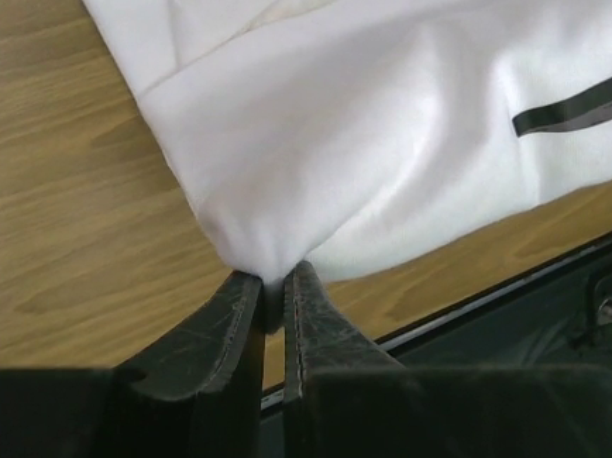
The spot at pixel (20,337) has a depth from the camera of 27.5 cm.
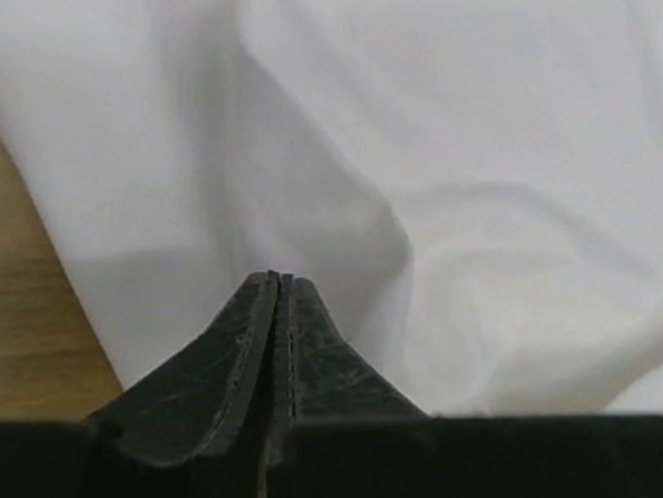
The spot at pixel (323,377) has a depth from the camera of 9.2 cm.
